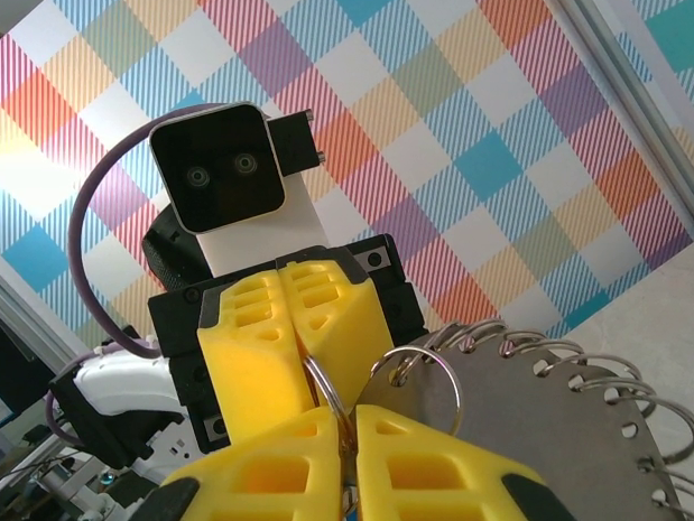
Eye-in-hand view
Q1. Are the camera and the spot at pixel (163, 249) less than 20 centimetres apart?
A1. nope

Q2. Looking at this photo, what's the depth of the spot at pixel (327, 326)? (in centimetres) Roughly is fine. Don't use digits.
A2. ten centimetres

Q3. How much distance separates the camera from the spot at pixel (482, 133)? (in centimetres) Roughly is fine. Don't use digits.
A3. seventy-three centimetres

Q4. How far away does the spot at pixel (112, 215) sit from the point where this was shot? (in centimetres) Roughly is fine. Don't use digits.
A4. seventy-three centimetres

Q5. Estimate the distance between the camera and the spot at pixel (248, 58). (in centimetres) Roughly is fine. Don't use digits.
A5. seventy centimetres

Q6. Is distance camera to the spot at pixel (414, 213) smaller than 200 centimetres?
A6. yep

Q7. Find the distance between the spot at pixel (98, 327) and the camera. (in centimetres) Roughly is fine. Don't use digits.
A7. seventy-six centimetres

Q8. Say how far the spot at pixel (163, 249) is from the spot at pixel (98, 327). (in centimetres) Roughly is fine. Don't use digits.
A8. sixty-three centimetres

